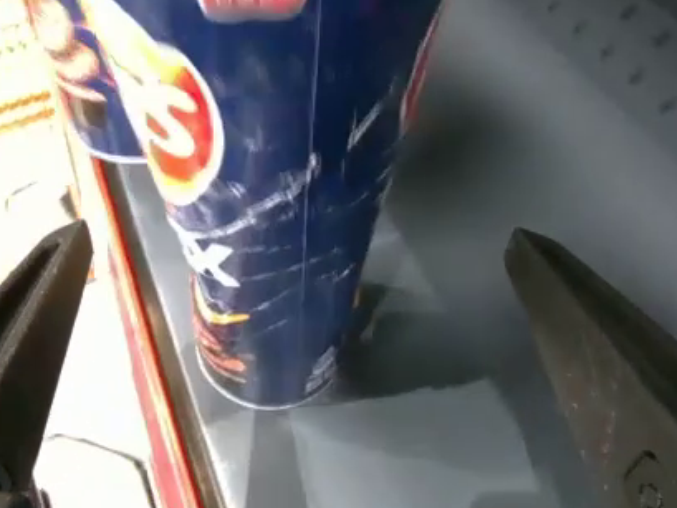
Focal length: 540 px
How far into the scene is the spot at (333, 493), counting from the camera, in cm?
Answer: ~21.7 centimetres.
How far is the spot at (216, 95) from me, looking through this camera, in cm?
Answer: ~8.0 centimetres.
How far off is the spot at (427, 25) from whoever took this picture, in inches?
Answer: ~3.4 inches.
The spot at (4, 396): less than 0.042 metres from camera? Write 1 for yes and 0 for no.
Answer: 0
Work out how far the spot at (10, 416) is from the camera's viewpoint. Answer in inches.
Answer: ~3.1 inches.
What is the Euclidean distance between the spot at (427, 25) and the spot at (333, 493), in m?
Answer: ~0.186 metres.
